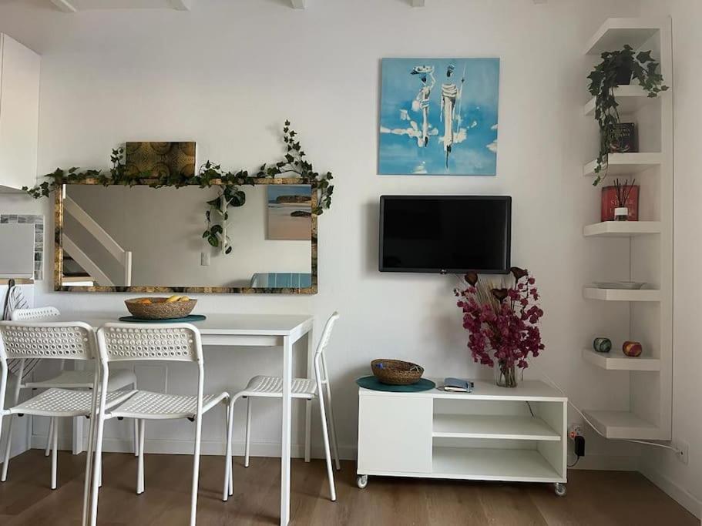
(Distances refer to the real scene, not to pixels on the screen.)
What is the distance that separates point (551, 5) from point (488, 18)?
353 mm

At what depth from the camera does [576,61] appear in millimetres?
3160

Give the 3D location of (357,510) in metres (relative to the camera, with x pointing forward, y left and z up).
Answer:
(2.52, -0.03, -1.11)

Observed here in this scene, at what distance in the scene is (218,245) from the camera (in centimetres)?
325

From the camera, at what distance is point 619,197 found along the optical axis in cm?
297

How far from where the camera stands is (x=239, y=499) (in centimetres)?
261

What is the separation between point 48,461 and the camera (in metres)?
3.10

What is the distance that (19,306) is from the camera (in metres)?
3.19

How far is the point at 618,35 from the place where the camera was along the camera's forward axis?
2.92 m

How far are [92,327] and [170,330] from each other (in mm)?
417

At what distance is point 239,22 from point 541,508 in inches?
120

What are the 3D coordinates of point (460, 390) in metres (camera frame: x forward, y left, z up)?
(2.80, -0.54, -0.64)

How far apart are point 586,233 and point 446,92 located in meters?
1.10

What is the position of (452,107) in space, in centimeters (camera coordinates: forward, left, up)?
(318, -57, 88)

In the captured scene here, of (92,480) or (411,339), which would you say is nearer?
(92,480)

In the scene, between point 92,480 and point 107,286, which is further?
point 107,286

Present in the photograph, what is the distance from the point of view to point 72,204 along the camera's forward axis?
3.33 m

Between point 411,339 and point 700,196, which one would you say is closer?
point 700,196

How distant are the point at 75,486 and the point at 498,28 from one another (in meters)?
3.30

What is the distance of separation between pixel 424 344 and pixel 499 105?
1.42m

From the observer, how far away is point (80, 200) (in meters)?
3.33
